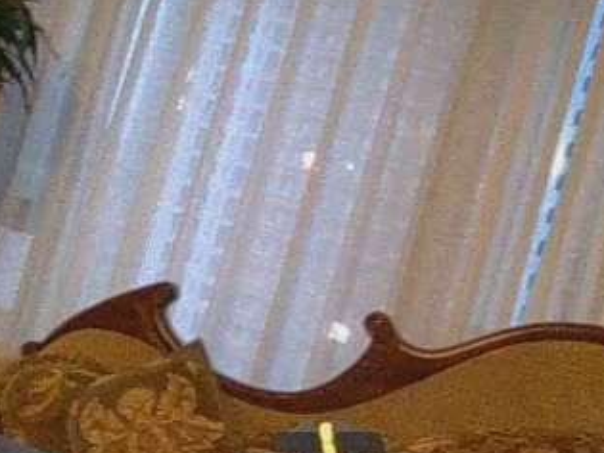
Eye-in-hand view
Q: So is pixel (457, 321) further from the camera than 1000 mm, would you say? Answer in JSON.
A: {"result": true}
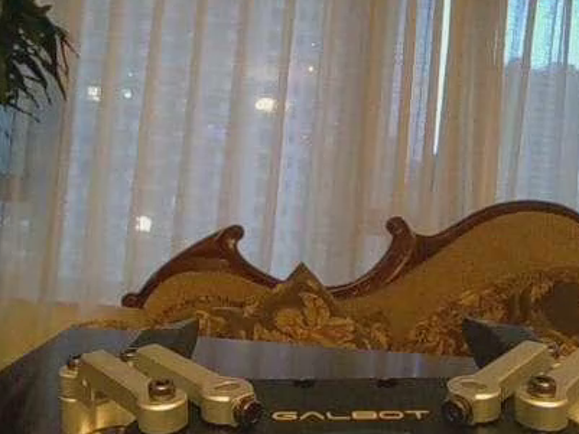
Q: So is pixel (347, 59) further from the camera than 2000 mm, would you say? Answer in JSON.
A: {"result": true}
